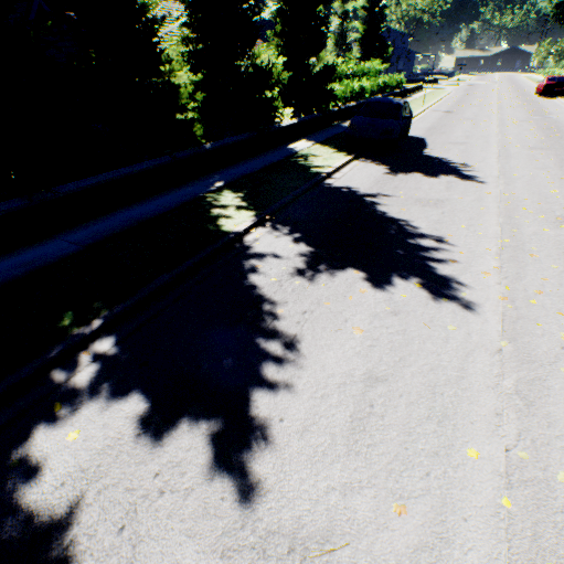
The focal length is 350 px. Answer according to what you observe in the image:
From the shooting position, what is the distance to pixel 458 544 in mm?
2551

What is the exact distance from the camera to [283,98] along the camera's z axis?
17397 millimetres

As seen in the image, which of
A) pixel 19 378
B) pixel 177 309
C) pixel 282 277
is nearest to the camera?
pixel 19 378

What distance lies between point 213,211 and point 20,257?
371 centimetres

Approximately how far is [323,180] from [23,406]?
28.8ft

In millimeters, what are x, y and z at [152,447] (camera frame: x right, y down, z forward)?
(-1137, 1442, 3114)

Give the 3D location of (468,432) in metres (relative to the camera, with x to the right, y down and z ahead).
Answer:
(1.65, 1.32, 3.28)

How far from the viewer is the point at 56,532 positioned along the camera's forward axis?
255 centimetres

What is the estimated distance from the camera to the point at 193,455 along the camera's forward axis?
10.0 feet

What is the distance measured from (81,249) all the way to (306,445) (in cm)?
525

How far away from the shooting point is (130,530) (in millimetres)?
2574

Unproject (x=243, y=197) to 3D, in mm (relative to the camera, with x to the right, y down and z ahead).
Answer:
(-968, -2115, 8592)

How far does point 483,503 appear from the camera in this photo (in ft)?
9.12

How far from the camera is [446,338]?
4.35 metres

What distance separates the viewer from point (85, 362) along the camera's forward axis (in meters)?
3.97

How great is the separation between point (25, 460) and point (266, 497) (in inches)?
82.0

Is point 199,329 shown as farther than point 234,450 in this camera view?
Yes

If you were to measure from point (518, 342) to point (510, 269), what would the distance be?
1.90 metres

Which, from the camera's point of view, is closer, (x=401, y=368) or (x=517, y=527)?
(x=517, y=527)

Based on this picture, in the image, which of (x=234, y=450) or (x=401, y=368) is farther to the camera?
(x=401, y=368)

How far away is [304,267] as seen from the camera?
19.1 feet

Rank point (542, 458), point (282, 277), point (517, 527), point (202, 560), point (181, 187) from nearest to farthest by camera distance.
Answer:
1. point (202, 560)
2. point (517, 527)
3. point (542, 458)
4. point (282, 277)
5. point (181, 187)

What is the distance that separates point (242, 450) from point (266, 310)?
6.64ft
